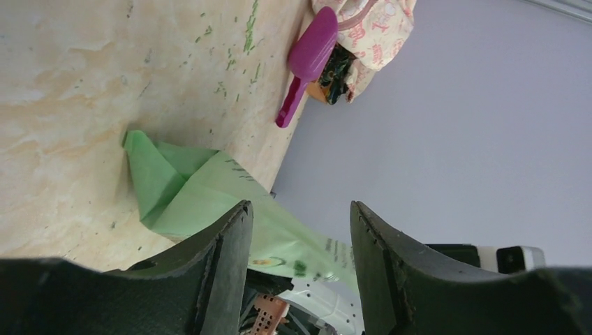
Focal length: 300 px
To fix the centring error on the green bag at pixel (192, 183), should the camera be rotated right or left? Left.
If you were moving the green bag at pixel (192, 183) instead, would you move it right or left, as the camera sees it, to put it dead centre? Right.
